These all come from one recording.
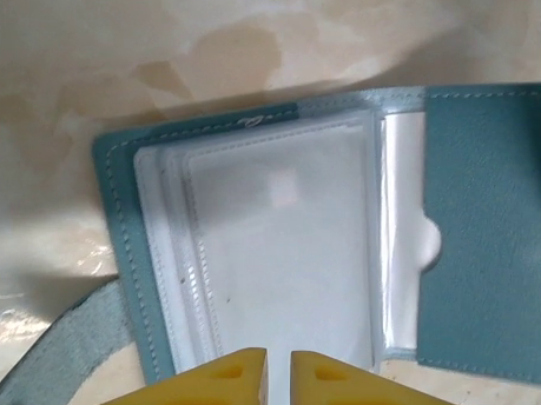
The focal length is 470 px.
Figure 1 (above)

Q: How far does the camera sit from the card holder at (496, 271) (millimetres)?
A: The card holder at (496, 271) lies at roughly 145 millimetres from the camera.
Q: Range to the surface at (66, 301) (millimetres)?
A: Measured from the camera, the surface at (66, 301) is 128 millimetres away.
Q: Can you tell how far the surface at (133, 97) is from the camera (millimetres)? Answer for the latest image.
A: The distance from the camera to the surface at (133, 97) is 119 millimetres.
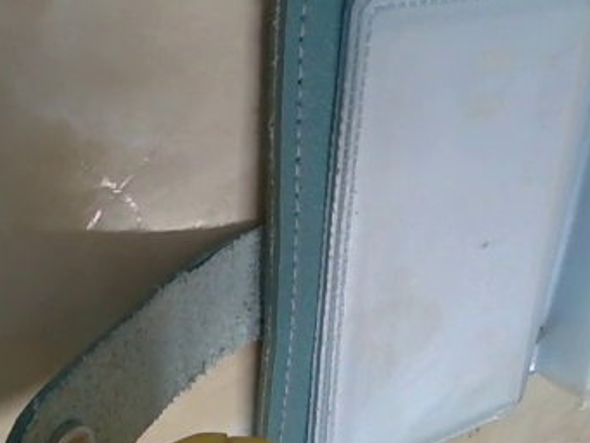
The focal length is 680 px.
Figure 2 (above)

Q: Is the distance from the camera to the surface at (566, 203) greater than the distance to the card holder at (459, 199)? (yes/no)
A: Yes
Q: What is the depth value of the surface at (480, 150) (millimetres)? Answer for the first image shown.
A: The surface at (480, 150) sits 134 millimetres from the camera.
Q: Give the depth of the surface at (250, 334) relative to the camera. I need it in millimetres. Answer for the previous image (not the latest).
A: Looking through the camera, the surface at (250, 334) is about 143 millimetres away.
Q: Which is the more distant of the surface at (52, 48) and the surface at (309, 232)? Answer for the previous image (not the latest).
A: Comparing how far the surface at (52, 48) and the surface at (309, 232) are from the camera, the farther is the surface at (309, 232).
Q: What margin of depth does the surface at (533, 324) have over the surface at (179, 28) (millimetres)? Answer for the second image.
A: The extra depth of the surface at (533, 324) over the surface at (179, 28) is 67 millimetres.
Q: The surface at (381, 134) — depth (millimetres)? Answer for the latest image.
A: The surface at (381, 134) appears at a camera distance of 106 millimetres.
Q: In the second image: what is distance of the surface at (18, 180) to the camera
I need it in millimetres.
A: The camera sees the surface at (18, 180) at a depth of 83 millimetres.
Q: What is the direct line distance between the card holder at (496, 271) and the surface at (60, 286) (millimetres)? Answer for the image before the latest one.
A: As the crow flies, the card holder at (496, 271) to the surface at (60, 286) is 130 millimetres.
